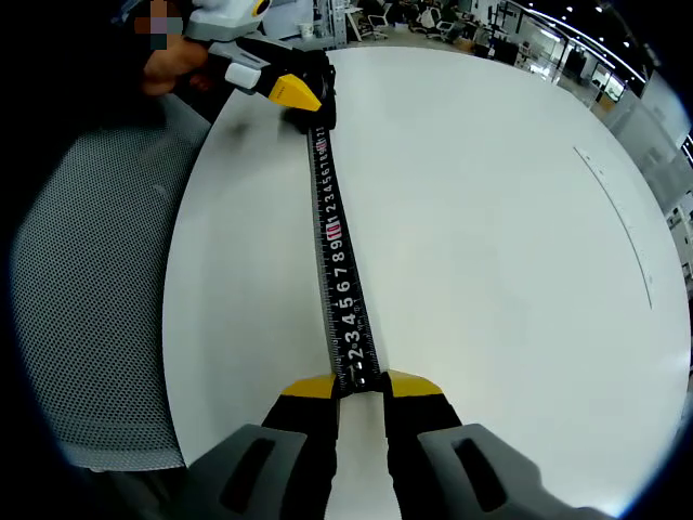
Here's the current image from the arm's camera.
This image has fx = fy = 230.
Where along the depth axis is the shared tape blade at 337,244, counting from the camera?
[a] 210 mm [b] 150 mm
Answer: [b] 150 mm
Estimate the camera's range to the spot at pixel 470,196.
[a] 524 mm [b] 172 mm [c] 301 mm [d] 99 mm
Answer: [b] 172 mm
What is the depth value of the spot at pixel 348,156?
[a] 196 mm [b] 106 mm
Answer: [a] 196 mm
